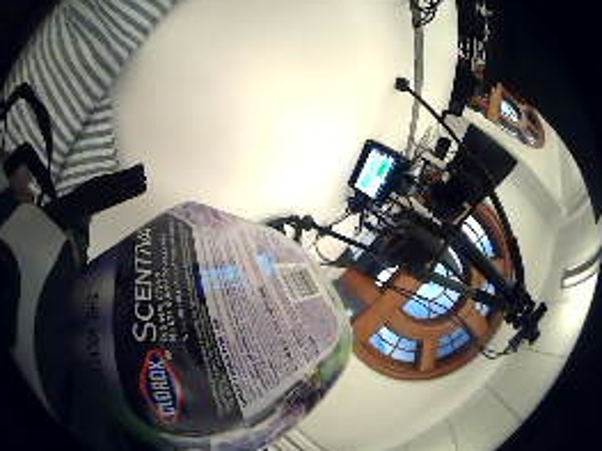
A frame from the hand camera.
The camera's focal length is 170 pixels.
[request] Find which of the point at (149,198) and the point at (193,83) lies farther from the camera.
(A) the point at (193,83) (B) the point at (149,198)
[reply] (B) the point at (149,198)
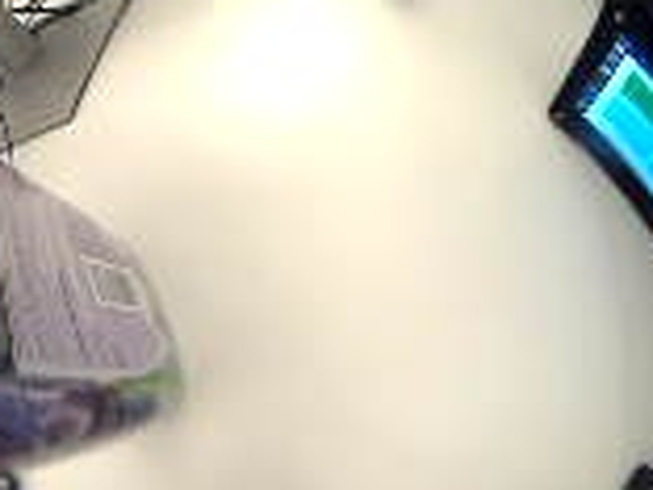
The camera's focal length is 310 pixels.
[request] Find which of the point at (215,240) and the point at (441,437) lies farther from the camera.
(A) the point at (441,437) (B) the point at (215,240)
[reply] (B) the point at (215,240)
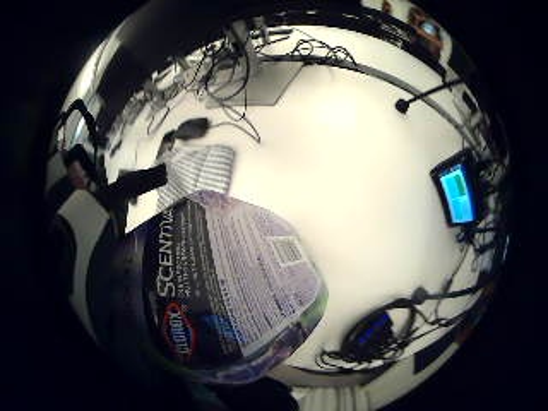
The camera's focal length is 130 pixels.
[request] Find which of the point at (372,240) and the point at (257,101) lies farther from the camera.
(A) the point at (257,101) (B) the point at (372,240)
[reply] (A) the point at (257,101)
